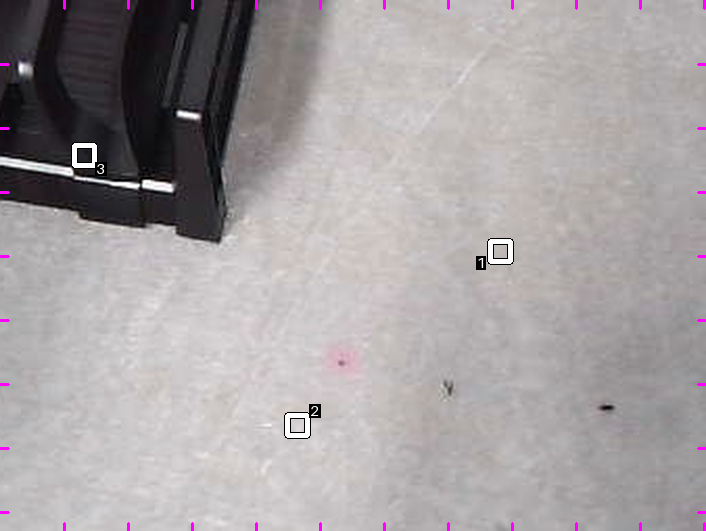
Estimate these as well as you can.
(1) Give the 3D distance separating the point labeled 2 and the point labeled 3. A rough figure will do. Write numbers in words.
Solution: one hundred fourteen millimetres
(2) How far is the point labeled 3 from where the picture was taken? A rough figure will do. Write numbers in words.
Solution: three hundred nine millimetres
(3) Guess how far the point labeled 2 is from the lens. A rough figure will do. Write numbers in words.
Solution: three hundred fourteen millimetres
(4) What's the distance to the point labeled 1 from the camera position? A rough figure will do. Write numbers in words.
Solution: three hundred forty-six millimetres
